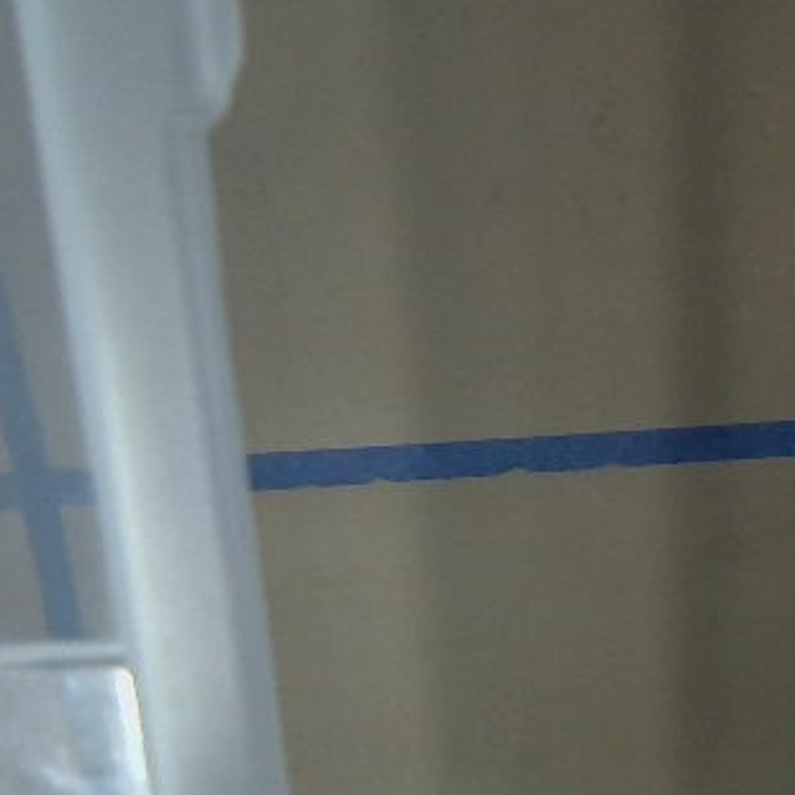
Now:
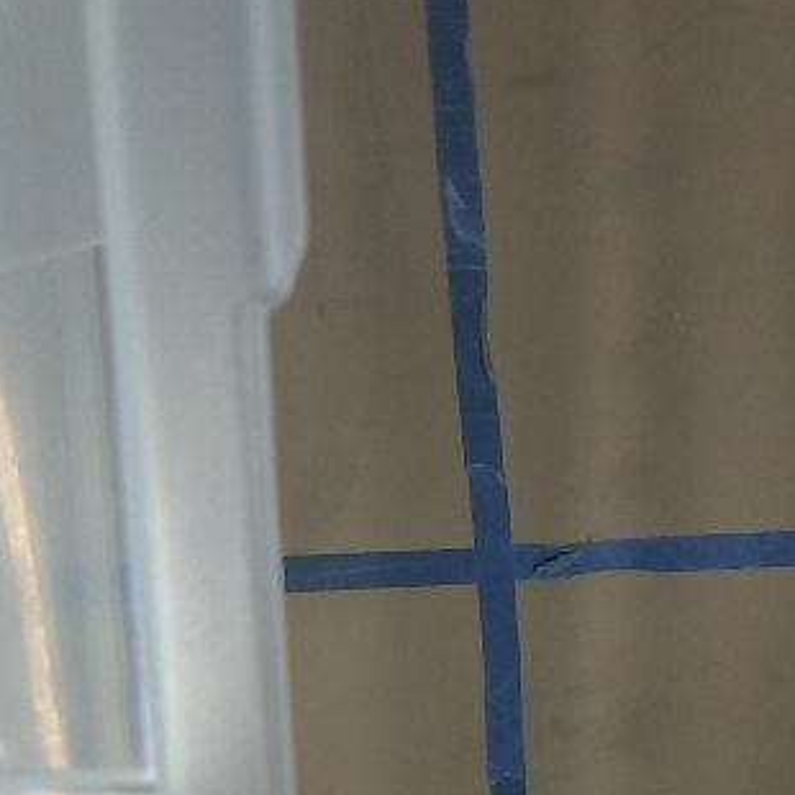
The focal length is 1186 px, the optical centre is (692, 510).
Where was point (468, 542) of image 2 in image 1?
[1, 466]
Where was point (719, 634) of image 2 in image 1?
[280, 556]
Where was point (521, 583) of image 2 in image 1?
[64, 508]
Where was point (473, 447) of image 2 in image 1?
out of view
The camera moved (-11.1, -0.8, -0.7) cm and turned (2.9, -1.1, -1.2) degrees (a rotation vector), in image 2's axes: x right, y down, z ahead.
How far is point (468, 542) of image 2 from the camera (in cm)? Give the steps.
Match in image 1: (1, 466)
Lens distortion: small
Without the rotation = (1, 466) rotated by (-2.9, 1.1, 1.2) degrees = (32, 512)
Shift in x = 32 − 468 = -436 px
Pixels from centre = 32 − 692 = -660 px
Depth = (focal length × move right − pixels from centre × move ahead) / shift = (1186 × (-11.1) − (-660) × (-0.7)) / (-436) = (-13164.6 − 462) / (-436) = -13626.6 / (-436) = 31.3 cm
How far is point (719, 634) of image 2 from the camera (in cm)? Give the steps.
Match in image 1: (280, 556)
Lens distortion: small
Without the rotation = (280, 556) rotated by (-2.9, 1.1, 1.2) degrees = (303, 607)
Shift in x = 303 − 719 = -416 px
Pixels from centre = 303 − 692 = -389 px
Depth = (focal length × move right − pixels from centre × move ahead) / shift = (1186 × (-11.1) − (-389) × (-0.7)) / (-416) = (-13164.6 − 272.3) / (-416) = -13436.9 / (-416) = 32.3 cm
